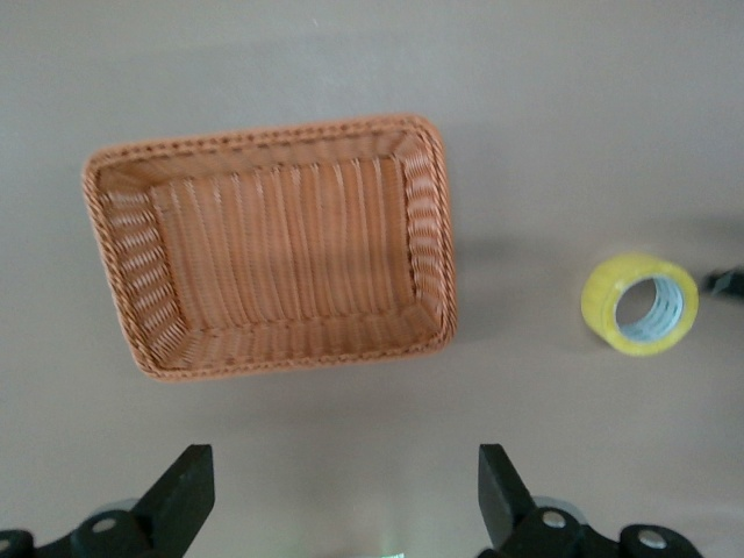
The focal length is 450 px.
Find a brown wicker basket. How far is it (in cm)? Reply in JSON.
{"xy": [272, 249], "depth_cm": 49.7}
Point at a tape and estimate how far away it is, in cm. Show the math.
Pixel: (659, 330)
Opposite edges: (585, 287), (692, 322)
Size in the image = √((692 − 585)² + (322 − 287)²) = 113 px
Actual size ≈ 12.2 cm
Depth = focal length × actual size / size in the image = 450 × 12.2 / 113 = 48.6 cm
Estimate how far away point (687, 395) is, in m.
0.567
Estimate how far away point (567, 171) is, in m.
0.489
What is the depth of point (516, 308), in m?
0.528
